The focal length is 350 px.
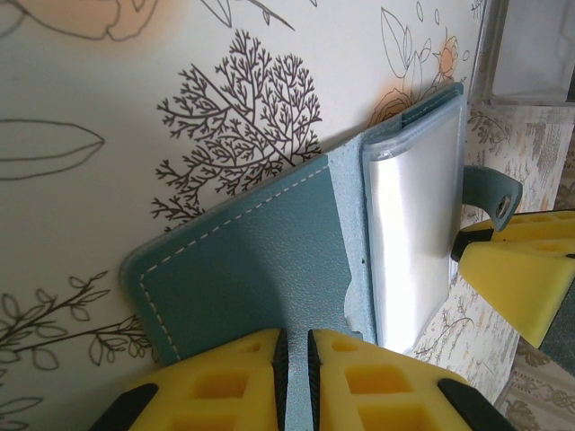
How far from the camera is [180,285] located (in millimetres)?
71

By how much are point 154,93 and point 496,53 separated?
7.05 inches

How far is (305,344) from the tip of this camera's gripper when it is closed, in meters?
0.012

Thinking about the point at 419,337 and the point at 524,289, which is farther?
the point at 419,337

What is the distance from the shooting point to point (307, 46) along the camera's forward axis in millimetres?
87

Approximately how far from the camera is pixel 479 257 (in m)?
0.141

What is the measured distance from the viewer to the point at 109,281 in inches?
2.45

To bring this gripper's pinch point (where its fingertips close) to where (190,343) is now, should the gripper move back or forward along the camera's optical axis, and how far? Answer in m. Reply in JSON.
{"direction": "back", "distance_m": 0.019}

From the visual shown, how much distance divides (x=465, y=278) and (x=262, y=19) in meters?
0.126

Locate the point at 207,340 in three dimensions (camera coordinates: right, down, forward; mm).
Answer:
(-19, 28, 78)

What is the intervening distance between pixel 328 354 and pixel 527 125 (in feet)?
1.044

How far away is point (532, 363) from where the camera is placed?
25.21 inches

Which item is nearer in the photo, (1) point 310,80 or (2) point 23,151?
(2) point 23,151

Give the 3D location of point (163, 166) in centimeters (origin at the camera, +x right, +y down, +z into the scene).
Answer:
(-2.4, -0.9, 6.6)

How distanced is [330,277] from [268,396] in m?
0.052

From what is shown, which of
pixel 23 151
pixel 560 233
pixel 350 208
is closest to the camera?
pixel 23 151

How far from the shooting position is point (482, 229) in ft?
0.541

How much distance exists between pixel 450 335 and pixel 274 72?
238mm

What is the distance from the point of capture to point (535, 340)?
12.5cm

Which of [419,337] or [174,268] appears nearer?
[174,268]

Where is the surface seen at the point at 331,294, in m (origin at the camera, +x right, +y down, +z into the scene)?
(0.013, 0.025, 0.111)

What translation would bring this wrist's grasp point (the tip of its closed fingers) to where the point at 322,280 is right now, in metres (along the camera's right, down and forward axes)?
(0.008, -0.015, 0.011)

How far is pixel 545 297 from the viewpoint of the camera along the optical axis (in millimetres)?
121

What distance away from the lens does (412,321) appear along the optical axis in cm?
15.0

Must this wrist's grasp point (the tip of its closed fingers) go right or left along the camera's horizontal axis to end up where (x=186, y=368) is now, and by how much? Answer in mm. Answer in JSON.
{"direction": "left", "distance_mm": 22}

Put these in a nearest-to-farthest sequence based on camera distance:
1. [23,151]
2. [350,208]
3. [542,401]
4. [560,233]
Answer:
[23,151] < [350,208] < [560,233] < [542,401]

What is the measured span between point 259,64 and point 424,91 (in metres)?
0.089
